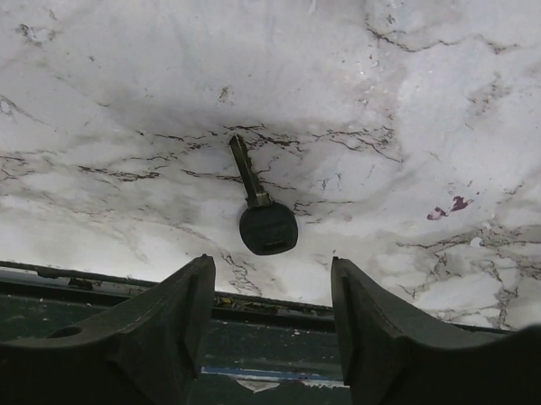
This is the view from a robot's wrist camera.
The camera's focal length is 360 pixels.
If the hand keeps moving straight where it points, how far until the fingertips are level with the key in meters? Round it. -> 0.02
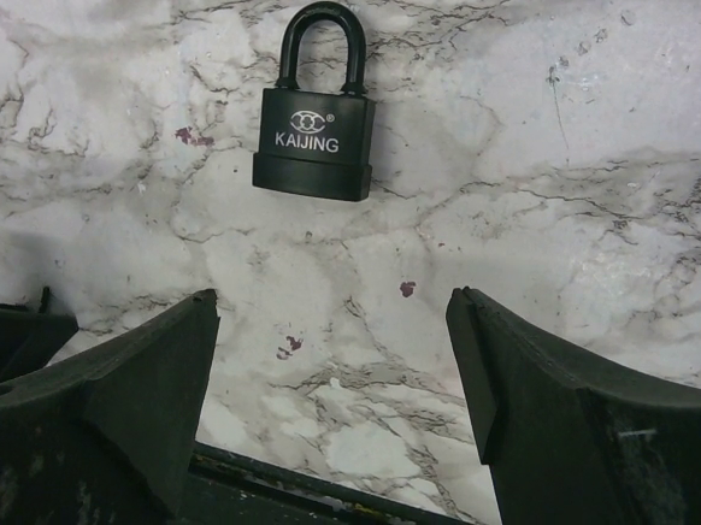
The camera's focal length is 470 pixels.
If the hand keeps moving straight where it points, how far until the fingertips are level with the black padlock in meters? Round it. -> 0.10
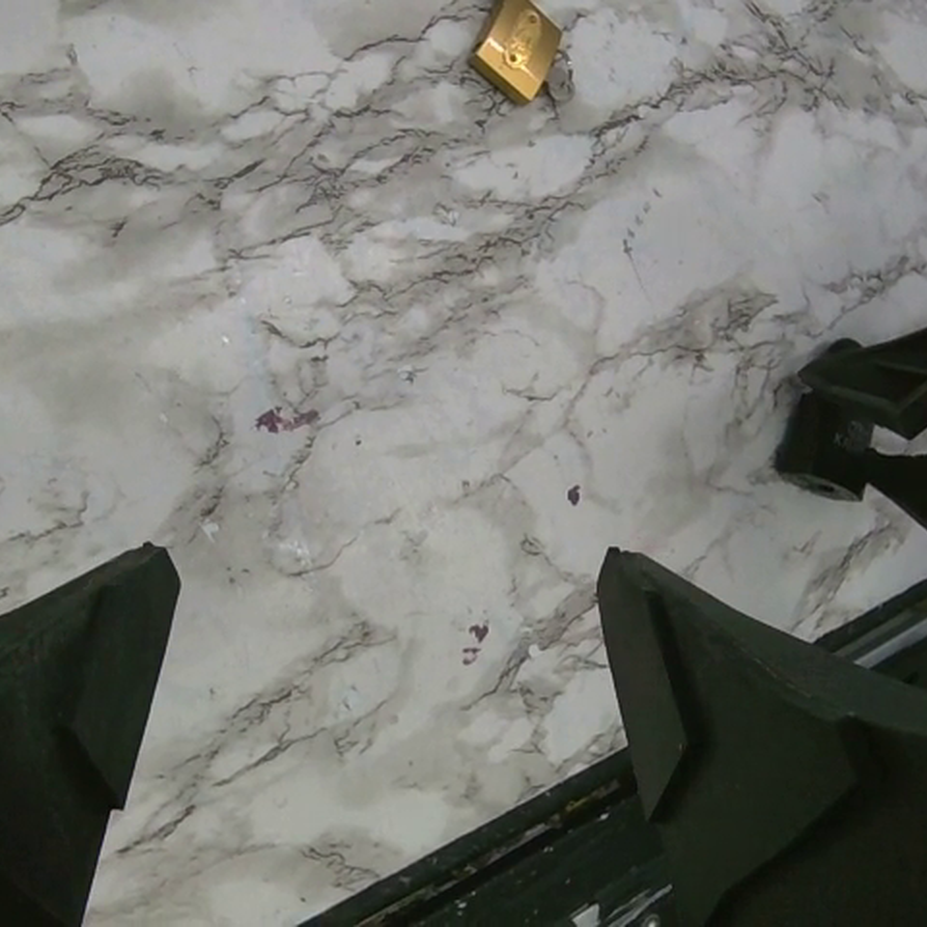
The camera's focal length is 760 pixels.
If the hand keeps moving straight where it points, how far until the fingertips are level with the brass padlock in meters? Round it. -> 0.26
